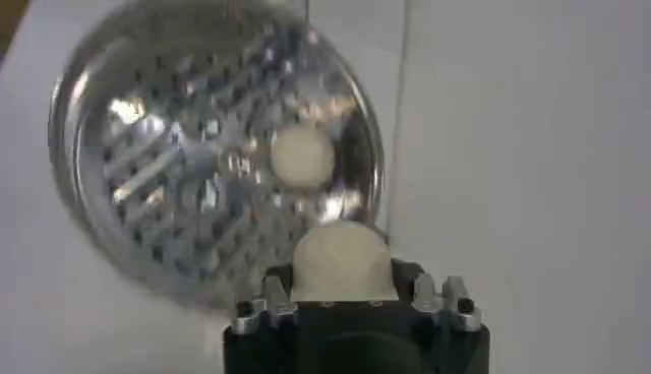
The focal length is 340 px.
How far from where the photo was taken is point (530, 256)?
0.389 metres

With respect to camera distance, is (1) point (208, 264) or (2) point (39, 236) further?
(2) point (39, 236)

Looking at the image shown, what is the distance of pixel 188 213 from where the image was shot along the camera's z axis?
0.332 m

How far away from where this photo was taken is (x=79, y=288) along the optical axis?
1.284ft

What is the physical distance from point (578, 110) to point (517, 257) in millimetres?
187

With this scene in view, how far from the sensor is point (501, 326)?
0.392 m

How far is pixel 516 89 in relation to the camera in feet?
1.549

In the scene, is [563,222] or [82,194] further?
[563,222]

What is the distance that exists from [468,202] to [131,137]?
0.435 meters

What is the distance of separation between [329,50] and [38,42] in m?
0.383

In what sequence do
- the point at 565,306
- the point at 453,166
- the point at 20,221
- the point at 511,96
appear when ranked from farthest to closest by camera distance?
the point at 453,166, the point at 511,96, the point at 20,221, the point at 565,306

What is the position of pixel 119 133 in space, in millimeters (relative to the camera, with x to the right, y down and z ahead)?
(-198, -57, 315)

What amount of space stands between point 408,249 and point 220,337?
12.71 inches

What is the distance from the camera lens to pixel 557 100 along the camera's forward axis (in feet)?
1.362

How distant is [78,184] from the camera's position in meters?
0.288

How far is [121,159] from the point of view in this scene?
31.2 cm

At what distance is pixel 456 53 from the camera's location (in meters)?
0.595

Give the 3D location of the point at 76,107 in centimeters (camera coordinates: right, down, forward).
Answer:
(-21.6, -7.4, 28.5)

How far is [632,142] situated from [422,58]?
42.3 cm

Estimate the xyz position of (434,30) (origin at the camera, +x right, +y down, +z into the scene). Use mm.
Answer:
(208, -322, 662)

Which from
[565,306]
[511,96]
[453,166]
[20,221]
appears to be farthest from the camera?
[453,166]

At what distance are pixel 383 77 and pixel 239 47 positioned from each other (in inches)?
14.91

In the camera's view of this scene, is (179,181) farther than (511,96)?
No
